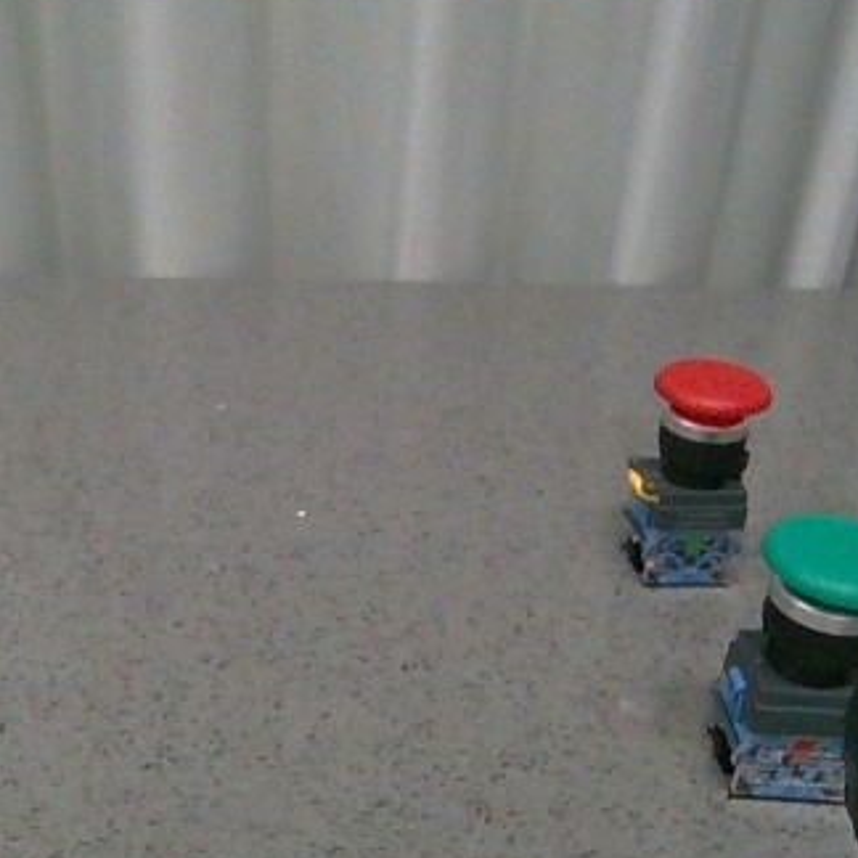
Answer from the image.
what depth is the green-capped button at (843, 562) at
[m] 0.263
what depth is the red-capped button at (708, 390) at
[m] 0.349
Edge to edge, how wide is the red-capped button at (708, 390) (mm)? 37
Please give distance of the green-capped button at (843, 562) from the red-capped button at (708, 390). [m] 0.100
